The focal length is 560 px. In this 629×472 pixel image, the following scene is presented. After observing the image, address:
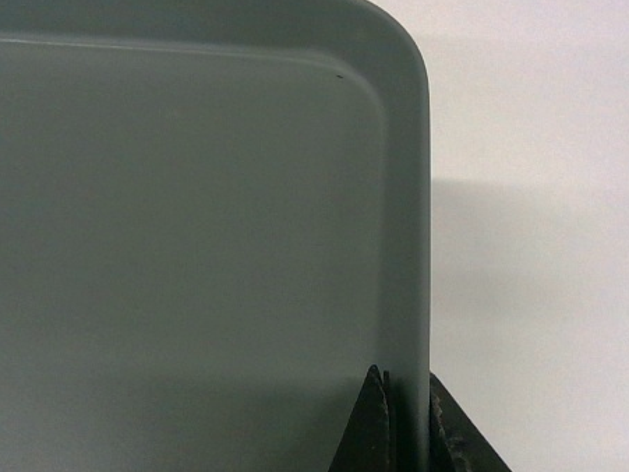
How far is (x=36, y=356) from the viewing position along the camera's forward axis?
11.2 cm

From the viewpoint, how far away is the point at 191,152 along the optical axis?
13.9 centimetres

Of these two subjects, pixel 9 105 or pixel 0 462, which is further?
pixel 9 105

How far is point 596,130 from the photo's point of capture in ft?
0.765

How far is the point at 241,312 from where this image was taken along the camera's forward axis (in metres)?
0.117

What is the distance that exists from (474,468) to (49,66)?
0.143m

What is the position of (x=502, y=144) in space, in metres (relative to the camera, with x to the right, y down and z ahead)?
(0.078, -0.038, 0.230)

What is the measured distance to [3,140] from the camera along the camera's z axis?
0.142 m

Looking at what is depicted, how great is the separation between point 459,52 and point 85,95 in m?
0.172

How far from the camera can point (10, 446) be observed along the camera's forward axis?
0.101 m

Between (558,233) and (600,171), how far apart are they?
3.8cm

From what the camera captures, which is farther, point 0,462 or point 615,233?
point 615,233

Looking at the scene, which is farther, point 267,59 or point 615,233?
point 615,233

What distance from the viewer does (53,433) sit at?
103 millimetres

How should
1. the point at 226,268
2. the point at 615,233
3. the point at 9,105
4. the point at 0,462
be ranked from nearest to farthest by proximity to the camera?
the point at 0,462, the point at 226,268, the point at 9,105, the point at 615,233

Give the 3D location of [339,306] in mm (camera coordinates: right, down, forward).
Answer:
(5, 15, 117)

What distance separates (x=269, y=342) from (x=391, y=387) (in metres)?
0.031

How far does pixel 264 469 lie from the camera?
0.099 m

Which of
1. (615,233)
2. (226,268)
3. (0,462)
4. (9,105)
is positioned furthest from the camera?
(615,233)

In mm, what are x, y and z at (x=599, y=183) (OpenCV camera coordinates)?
(114, -21, 219)

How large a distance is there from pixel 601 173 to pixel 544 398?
0.328 feet

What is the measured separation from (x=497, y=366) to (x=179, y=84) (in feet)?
0.429

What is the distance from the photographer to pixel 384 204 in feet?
0.407
